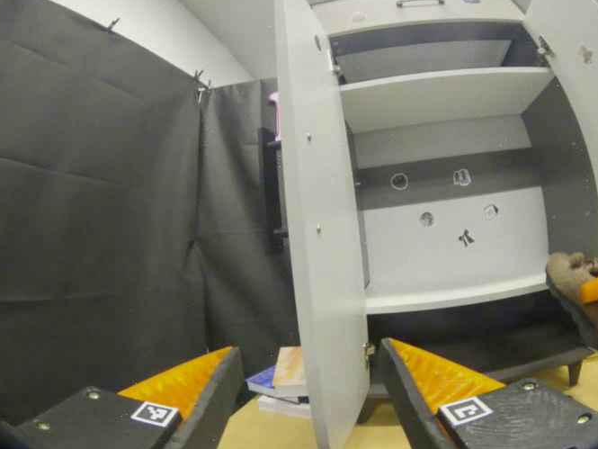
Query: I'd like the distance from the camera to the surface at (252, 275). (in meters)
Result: around 1.127 m
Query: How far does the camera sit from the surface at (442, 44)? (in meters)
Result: around 0.524 m
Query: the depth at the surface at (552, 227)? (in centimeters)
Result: around 51.2 cm
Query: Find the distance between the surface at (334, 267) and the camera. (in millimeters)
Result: around 324 mm
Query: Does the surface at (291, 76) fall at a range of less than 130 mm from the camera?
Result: no
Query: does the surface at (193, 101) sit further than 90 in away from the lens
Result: no
